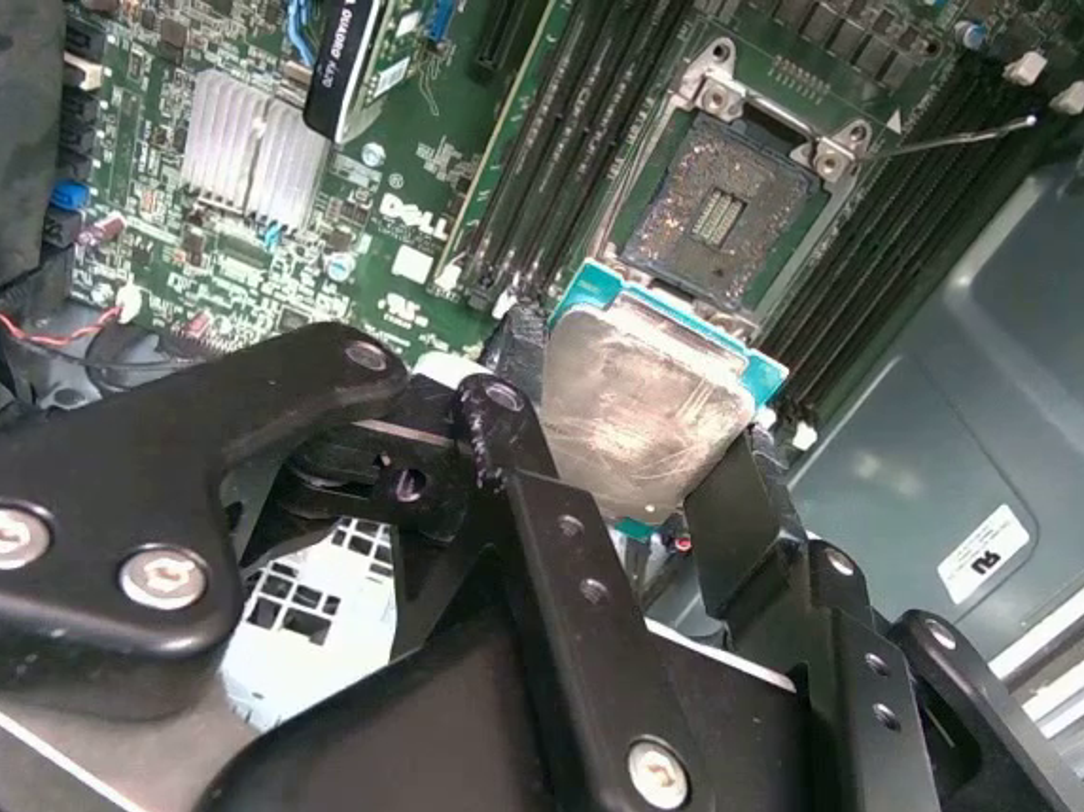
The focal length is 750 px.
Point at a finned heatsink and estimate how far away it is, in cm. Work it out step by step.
Position in the image: (254, 159)
Opposite edges: (232, 209), (269, 97)
Apparent size = sqrt((269 - 232)^2 + (209 - 97)^2) = 118 px
Real size: about 4.2 cm
Distance = focal length * real size / apparent size = 750 * 4.2 / 118 = 26.7 cm
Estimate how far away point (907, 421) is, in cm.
28.1
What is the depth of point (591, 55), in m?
0.244
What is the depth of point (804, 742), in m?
0.084
